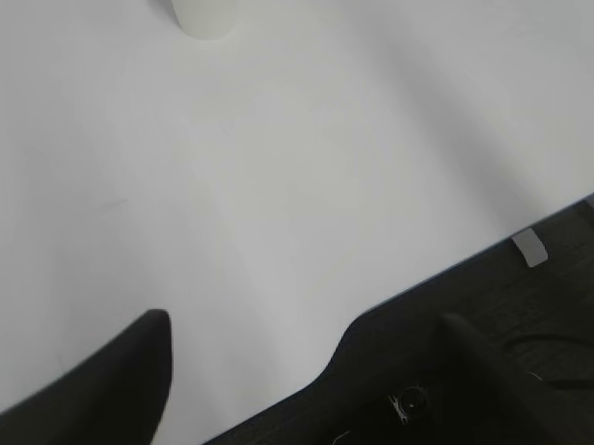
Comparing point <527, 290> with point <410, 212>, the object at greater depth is point <527, 290>.
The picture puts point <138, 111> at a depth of 37.3 centimetres.
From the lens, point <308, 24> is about 42.3 centimetres away.
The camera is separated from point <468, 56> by 42.3 centimetres.
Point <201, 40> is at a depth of 40.6 centimetres.
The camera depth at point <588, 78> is 42.5 centimetres.
